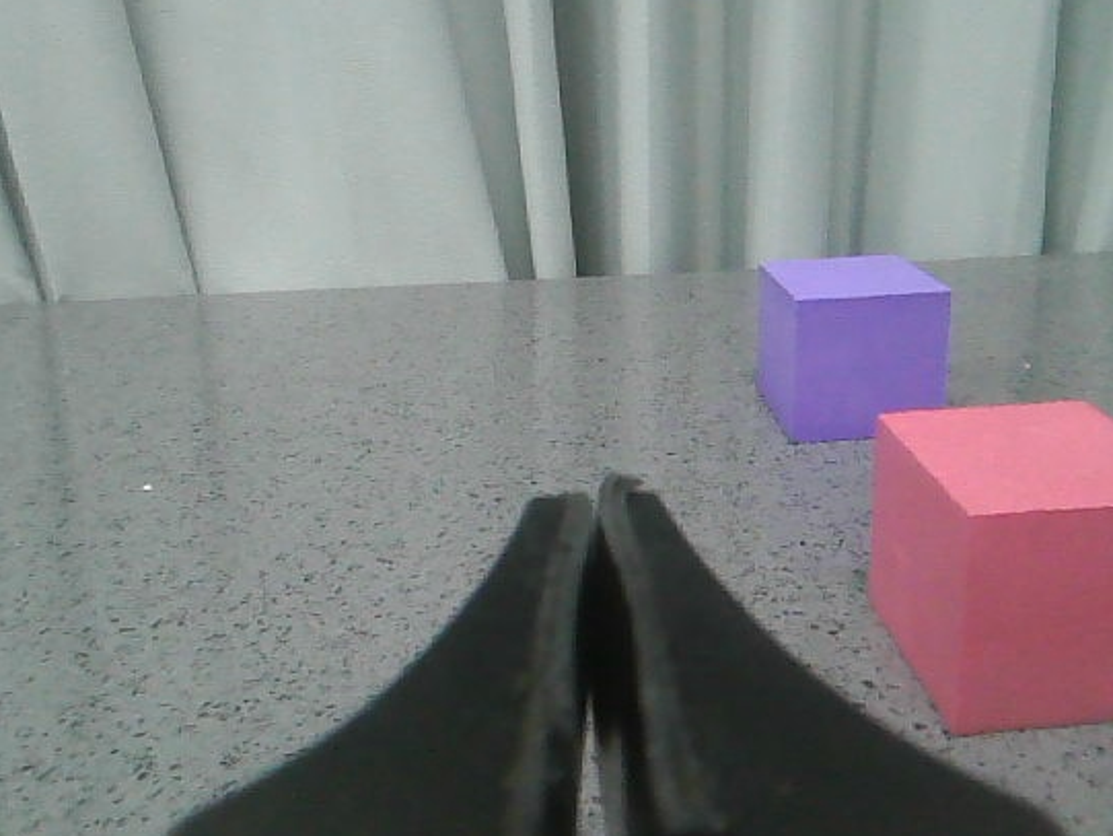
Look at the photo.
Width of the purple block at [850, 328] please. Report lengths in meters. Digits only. 0.078
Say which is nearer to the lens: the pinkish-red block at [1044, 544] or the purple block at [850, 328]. pinkish-red block
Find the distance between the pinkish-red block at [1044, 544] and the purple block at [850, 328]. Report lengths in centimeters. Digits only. 16.7
